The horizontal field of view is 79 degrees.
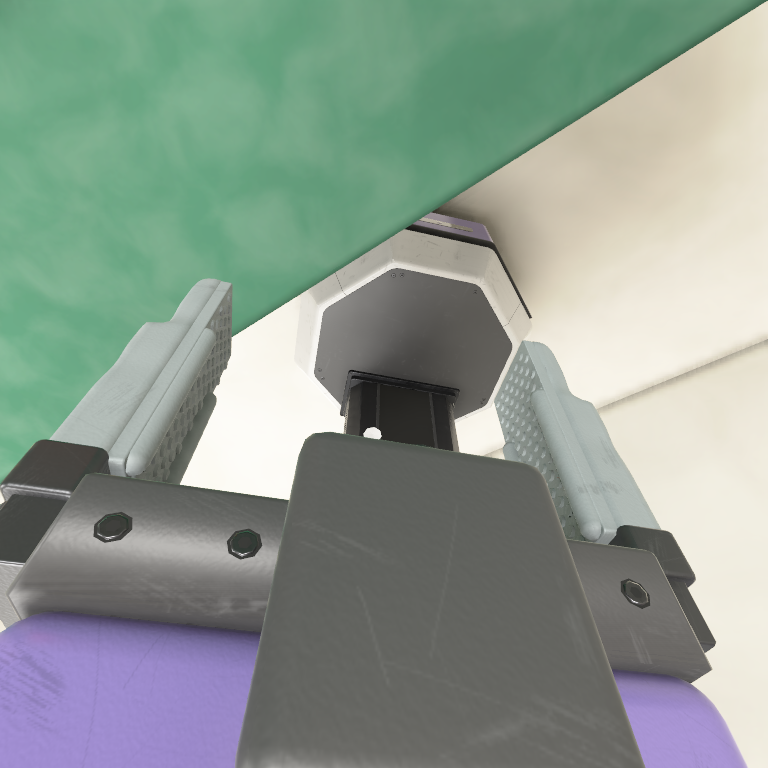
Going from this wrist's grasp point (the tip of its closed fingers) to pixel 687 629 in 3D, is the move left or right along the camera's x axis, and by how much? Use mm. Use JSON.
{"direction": "right", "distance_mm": 49}

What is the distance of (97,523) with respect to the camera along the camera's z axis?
63mm

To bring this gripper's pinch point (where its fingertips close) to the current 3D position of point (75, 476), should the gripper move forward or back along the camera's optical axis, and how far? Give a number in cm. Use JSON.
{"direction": "back", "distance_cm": 8.0}

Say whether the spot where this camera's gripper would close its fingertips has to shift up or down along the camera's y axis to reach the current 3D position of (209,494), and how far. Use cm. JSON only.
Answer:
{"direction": "down", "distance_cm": 3.0}

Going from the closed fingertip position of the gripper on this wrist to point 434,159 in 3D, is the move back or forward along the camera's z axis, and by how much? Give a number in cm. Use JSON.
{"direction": "forward", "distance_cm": 12.0}

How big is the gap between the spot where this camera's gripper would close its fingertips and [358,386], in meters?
0.826

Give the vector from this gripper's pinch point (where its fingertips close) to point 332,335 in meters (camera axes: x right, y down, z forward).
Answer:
(-0.101, -0.086, 0.782)

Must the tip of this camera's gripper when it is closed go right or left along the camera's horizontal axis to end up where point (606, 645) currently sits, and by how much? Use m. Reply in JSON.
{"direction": "right", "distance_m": 0.035}

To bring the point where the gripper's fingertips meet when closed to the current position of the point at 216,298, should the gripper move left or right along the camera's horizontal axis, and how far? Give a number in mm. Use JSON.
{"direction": "left", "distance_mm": 45}

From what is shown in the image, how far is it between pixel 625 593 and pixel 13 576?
0.093 meters

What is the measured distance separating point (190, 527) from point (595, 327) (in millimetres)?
1294

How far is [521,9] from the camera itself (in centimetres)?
23.5

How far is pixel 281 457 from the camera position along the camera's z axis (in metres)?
1.520

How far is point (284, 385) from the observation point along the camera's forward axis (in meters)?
1.336

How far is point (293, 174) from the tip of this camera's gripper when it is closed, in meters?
0.179

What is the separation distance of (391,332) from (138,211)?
25.94 inches

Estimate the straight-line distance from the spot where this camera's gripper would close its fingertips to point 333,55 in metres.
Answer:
0.188

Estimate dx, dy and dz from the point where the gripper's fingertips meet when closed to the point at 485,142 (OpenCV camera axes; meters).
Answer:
(0.063, -0.129, 0.115)

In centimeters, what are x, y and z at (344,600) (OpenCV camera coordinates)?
(-0.3, 1.9, 4.0)

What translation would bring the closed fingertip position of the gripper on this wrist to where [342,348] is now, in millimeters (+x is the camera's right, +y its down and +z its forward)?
(-83, -61, 801)
